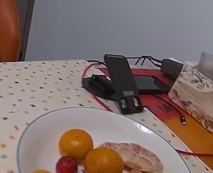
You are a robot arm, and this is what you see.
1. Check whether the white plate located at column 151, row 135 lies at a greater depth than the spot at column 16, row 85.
No.
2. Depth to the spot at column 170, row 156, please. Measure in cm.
About 30.9 centimetres.
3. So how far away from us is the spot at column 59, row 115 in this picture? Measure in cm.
About 30.3 centimetres.
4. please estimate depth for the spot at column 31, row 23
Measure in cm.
About 175.8 centimetres.
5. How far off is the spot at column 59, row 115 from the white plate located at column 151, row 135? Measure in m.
About 0.127 metres.
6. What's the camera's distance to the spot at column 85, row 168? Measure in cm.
About 25.3 centimetres.
